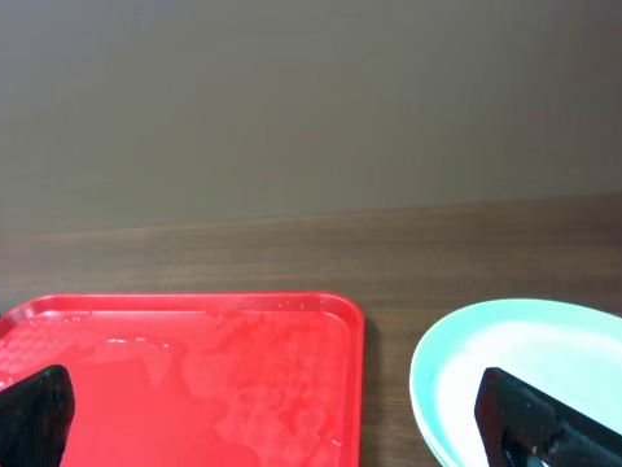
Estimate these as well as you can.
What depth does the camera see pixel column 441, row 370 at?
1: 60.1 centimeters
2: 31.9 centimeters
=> 2
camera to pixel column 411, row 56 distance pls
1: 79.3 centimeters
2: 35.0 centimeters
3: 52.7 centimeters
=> 3
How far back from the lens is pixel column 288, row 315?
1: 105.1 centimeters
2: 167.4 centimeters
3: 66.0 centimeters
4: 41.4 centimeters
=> 4
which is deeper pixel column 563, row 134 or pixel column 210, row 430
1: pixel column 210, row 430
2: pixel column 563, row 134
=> 2
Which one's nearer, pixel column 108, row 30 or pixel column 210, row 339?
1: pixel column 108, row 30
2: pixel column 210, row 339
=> 2
